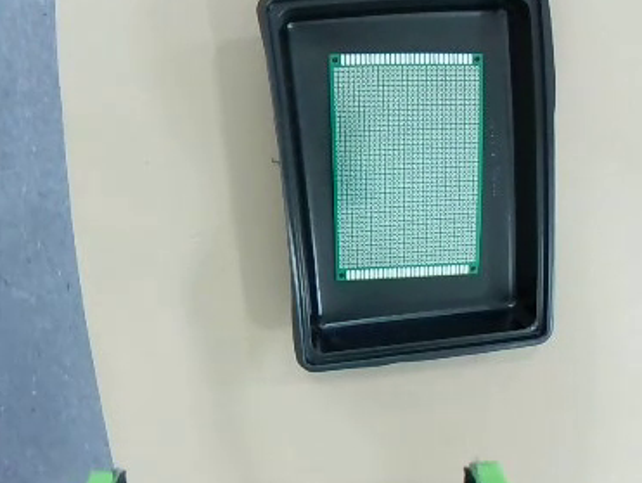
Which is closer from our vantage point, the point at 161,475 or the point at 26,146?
the point at 161,475

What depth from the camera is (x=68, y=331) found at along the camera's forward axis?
1249 mm

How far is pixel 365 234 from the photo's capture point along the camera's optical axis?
32.9cm

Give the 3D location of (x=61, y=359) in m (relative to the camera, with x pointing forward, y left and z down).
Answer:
(1.268, 0.568, 0.252)

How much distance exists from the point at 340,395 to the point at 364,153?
142 mm

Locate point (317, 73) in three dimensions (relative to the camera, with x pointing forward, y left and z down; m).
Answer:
(0.305, 0.001, -0.084)

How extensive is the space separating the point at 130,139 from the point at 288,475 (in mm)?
224

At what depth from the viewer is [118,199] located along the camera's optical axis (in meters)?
0.320

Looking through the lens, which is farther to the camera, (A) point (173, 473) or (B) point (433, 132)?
(A) point (173, 473)

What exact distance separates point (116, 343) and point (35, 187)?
94.6 cm

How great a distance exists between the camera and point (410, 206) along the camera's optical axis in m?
0.327

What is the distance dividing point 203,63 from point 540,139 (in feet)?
0.567

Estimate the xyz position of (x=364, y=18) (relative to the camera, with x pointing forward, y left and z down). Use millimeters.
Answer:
(298, -22, -112)

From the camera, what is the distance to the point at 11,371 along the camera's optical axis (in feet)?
4.186

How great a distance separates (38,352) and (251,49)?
1172 millimetres

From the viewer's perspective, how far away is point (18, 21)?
3.474 ft

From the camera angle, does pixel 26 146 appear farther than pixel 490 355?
Yes

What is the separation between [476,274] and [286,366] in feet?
0.392

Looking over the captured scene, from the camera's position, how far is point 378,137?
31.6 cm

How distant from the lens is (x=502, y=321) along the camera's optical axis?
33.1 cm

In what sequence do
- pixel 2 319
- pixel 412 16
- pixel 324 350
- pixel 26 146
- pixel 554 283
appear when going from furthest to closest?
pixel 2 319, pixel 26 146, pixel 554 283, pixel 324 350, pixel 412 16

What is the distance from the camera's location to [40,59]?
1.083 metres

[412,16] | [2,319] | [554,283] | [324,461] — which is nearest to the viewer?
[412,16]
